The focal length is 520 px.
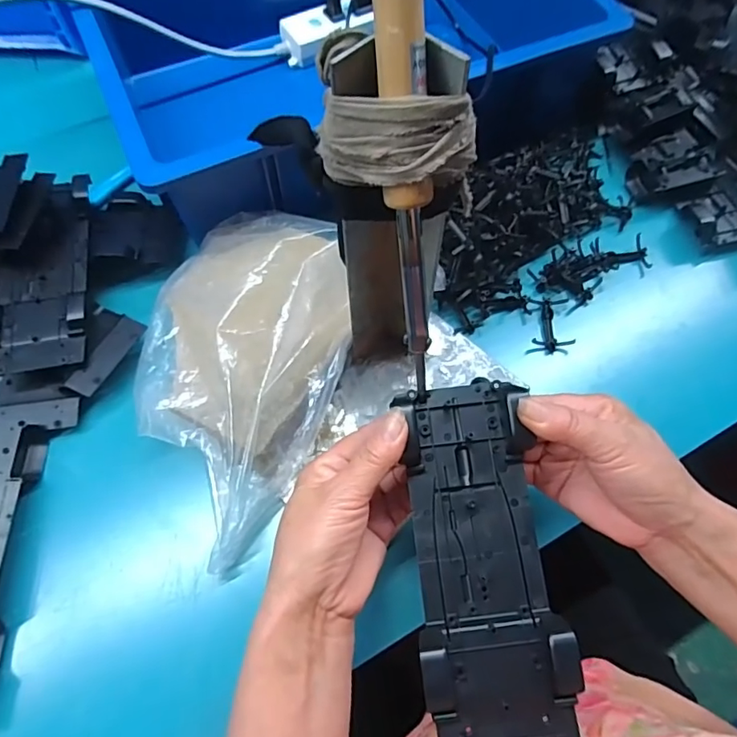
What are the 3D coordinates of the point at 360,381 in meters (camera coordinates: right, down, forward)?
(-0.007, 0.011, 0.422)

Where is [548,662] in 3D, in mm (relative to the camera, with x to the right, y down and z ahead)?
(94, 153, 270)

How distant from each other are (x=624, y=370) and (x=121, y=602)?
418mm

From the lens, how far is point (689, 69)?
20.95 inches

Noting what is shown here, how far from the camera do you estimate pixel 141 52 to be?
558mm

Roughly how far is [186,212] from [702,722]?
21.27 inches

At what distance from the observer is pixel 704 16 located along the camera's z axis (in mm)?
574

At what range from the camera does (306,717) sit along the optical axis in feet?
0.862

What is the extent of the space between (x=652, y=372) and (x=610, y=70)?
0.979ft

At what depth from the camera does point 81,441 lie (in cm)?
40.5

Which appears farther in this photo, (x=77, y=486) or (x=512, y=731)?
(x=77, y=486)

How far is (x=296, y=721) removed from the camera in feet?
0.853

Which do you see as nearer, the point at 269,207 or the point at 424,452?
the point at 424,452

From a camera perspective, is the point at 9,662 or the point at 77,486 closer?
the point at 9,662

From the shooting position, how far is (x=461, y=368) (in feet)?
1.385

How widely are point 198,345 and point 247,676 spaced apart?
8.60 inches

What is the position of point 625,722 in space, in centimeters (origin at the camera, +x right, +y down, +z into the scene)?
(15.0, 20.7, 30.4)

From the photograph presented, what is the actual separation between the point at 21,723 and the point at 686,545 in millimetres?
416

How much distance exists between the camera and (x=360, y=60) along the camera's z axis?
214mm

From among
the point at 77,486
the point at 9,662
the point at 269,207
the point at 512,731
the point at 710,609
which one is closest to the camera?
the point at 512,731

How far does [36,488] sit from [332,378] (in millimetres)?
233

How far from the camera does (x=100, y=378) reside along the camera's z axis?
0.399 m

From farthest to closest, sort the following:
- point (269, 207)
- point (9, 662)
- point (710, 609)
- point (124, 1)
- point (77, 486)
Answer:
point (124, 1) → point (269, 207) → point (77, 486) → point (9, 662) → point (710, 609)
